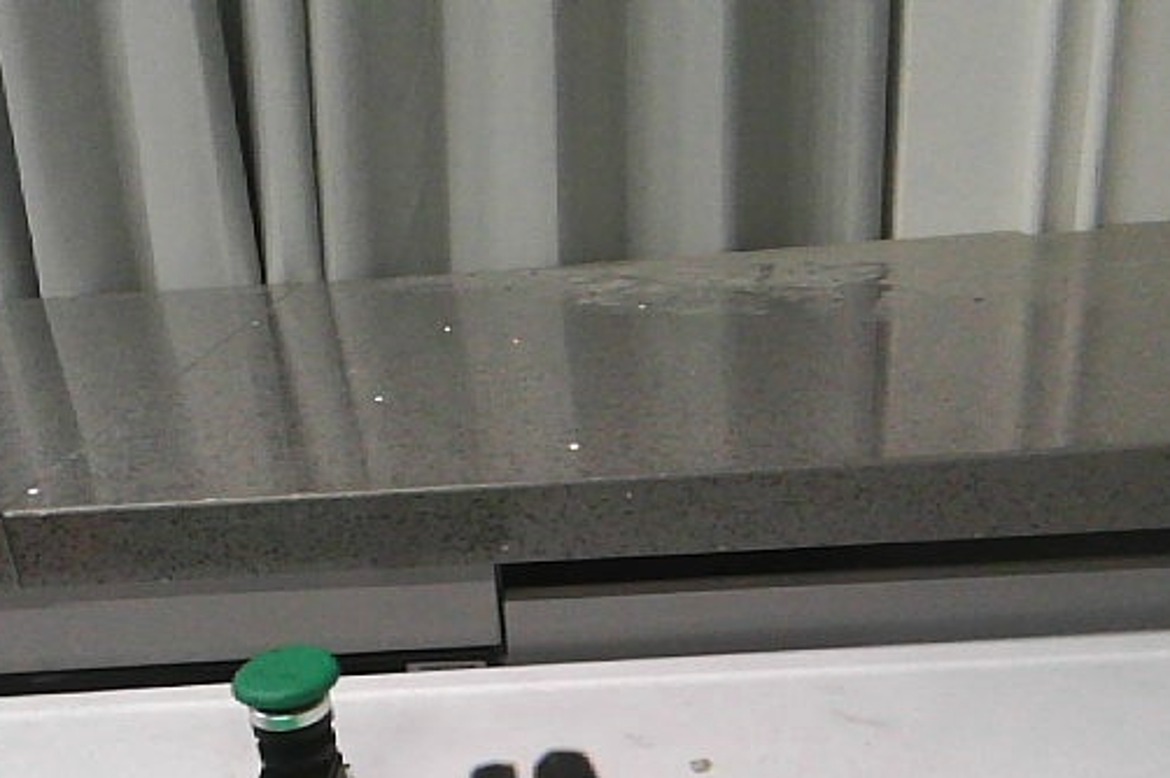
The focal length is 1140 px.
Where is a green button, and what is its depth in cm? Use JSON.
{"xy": [290, 676], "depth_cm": 41.4}
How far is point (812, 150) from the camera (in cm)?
107.6
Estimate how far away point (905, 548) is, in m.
0.545
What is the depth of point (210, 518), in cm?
52.9
